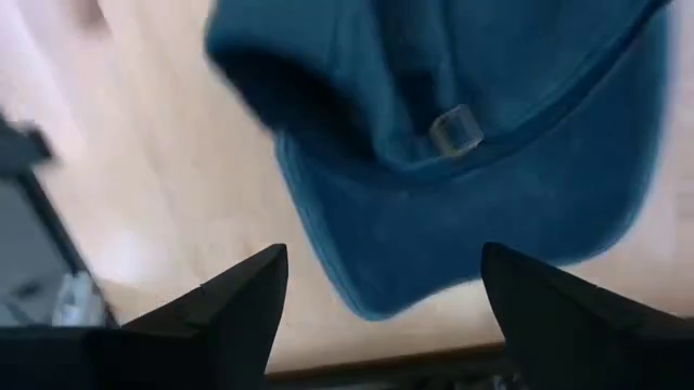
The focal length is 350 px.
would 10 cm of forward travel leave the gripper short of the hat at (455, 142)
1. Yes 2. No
2
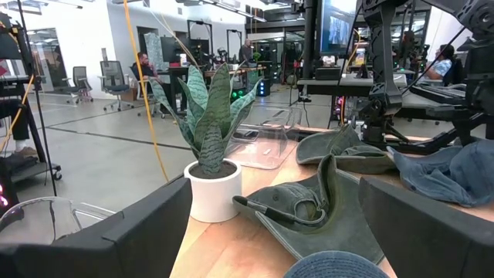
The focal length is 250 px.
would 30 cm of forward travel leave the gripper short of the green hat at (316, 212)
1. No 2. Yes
1
